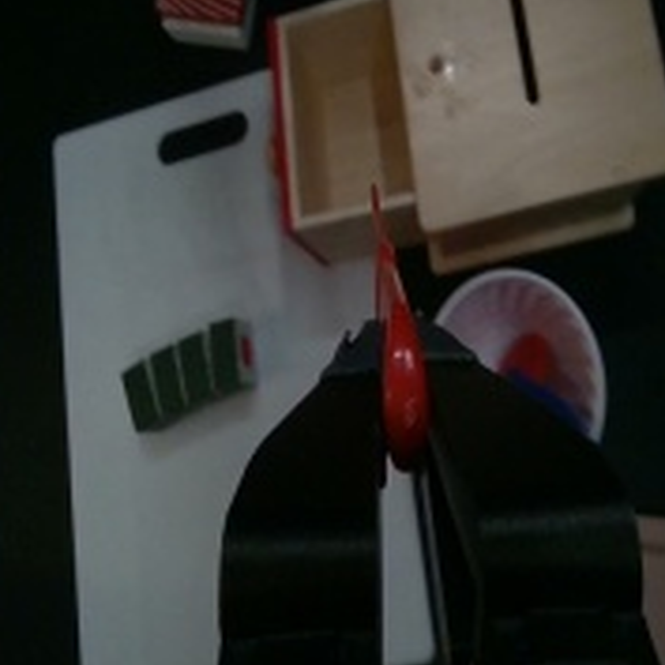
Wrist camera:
Range to the surface at x=253, y=65? A rough figure will do. Answer: 51 centimetres
Give a pixel on the sushi roll, and its distance along the optical axis in centimetres. Answer: x=193, y=370, 44 centimetres
In three-dimensional space, how far apart are the surface at x=437, y=257 and the surface at x=212, y=561? A rough figure will do. Answer: 25 centimetres
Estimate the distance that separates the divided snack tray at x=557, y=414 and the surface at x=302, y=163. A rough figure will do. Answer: not in view
Find a white board. Give the pixel, then the depth in centimetres. Answer: x=148, y=550, 48 centimetres
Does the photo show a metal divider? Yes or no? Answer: no
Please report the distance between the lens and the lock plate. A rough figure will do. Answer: not in the image
